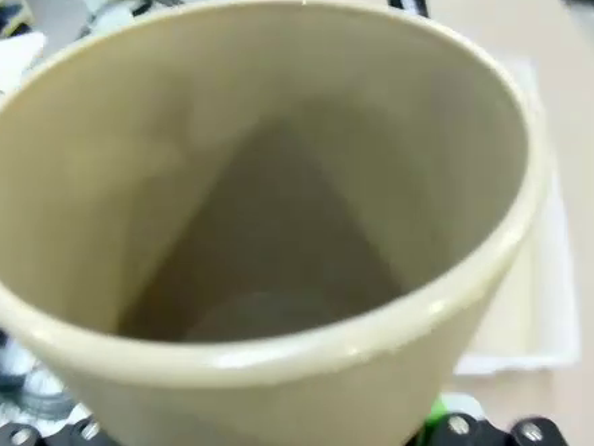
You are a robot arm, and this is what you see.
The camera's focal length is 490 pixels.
(1) In this picture, how far from the camera is the spot at pixel (508, 43), in mm?
Solution: The depth of the spot at pixel (508, 43) is 658mm.
(2) The spot at pixel (482, 0) or the spot at pixel (574, 51): which one is farther away from the camera?
Solution: In this photo, of the spot at pixel (482, 0) and the spot at pixel (574, 51), the more distant one is the spot at pixel (482, 0).
(3) What's the depth to the spot at pixel (442, 10), in mm?
Solution: The camera sees the spot at pixel (442, 10) at a depth of 733mm.
(4) I need to know: is the spot at pixel (508, 398) over 600mm from the camera?
Solution: nope
(5) Camera distance of the spot at pixel (521, 324), in mm?
Solution: The image puts the spot at pixel (521, 324) at a depth of 405mm.
(6) Where along the depth axis is the spot at pixel (574, 353), counting from the camera, in mm?
Solution: Seen from the camera, the spot at pixel (574, 353) lies at a depth of 373mm.
